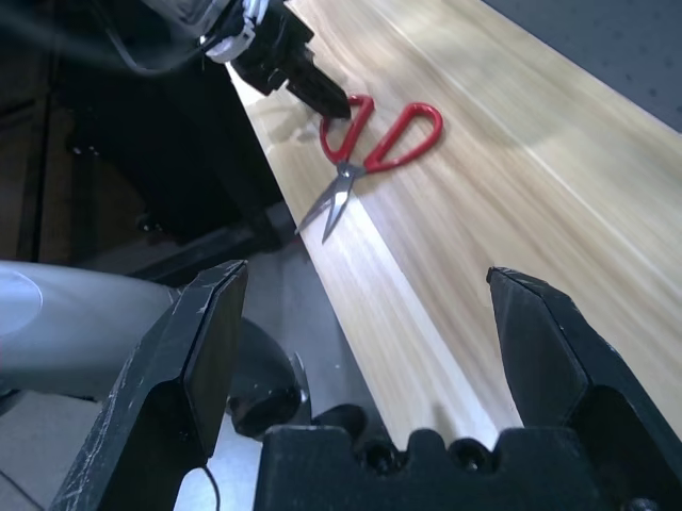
Does pixel [427, 241] or pixel [503, 414] sit farther from the camera? Tell me briefly.
Pixel [427, 241] sits farther back.

How far away does pixel [144, 236] sit from the point where this was shot? Tell me briefly.
Maybe 47.1 inches.

I'm trying to figure out if pixel [624, 426] or pixel [522, 73] is closer to the camera. Which? Tell me briefly.
Pixel [624, 426], it seems.

